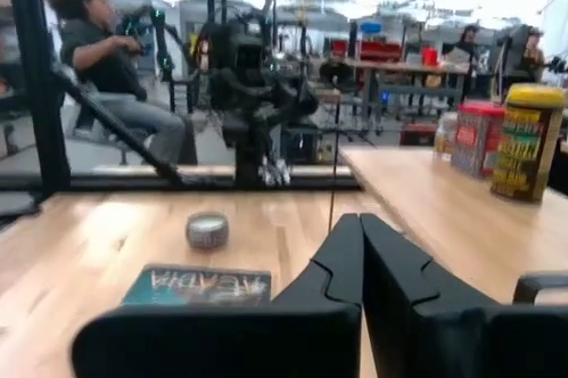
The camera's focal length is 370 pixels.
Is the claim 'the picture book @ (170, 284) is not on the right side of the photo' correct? Yes.
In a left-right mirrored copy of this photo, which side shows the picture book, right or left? Right.
